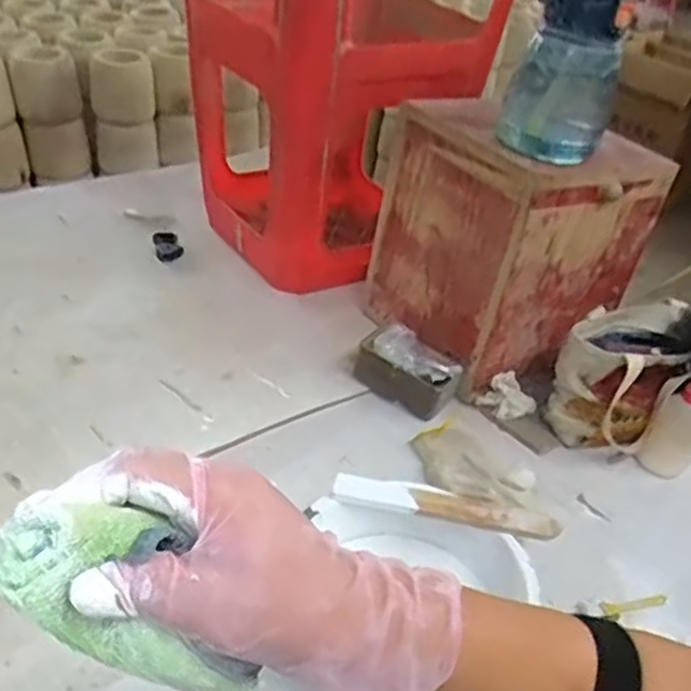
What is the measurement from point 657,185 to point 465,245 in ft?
0.789

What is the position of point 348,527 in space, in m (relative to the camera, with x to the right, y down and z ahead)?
(0.003, 0.171, 0.702)

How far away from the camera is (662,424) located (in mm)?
931

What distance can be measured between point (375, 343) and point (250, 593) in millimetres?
729

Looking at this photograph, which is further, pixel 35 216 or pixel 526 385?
pixel 35 216

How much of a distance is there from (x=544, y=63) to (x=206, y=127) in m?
0.595

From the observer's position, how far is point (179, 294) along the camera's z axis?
1.127 metres

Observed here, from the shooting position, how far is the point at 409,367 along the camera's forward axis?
95.1cm

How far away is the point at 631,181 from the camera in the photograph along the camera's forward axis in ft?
3.114

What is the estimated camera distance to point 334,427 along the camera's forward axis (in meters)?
0.910

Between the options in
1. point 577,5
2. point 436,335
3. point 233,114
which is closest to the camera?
point 577,5

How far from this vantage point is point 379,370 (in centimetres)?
95.1

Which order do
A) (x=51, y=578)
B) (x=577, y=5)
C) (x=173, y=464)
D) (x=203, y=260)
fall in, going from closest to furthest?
(x=51, y=578)
(x=173, y=464)
(x=577, y=5)
(x=203, y=260)

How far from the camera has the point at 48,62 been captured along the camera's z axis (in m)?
1.701

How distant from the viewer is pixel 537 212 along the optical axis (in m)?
0.859

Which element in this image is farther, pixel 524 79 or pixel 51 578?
pixel 524 79

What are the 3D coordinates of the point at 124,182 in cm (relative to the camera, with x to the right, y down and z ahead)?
(-39.1, -28.6, 138.2)

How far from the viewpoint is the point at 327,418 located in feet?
3.016

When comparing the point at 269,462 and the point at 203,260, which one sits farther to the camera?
the point at 203,260

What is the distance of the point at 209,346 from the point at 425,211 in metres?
0.332

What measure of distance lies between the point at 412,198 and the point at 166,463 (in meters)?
0.778

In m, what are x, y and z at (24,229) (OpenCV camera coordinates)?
(-0.499, -0.178, 1.204)

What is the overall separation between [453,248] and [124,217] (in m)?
0.626
